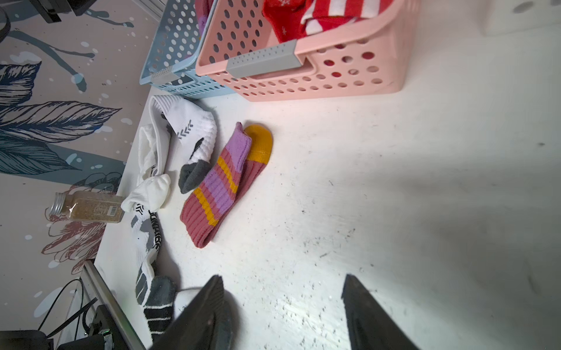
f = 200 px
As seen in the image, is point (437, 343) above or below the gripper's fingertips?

Below

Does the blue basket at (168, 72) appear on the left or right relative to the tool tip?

Left

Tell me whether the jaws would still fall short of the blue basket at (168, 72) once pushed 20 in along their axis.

No

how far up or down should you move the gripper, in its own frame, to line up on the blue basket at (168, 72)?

Up by 3.3 in

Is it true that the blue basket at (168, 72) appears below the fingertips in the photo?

No

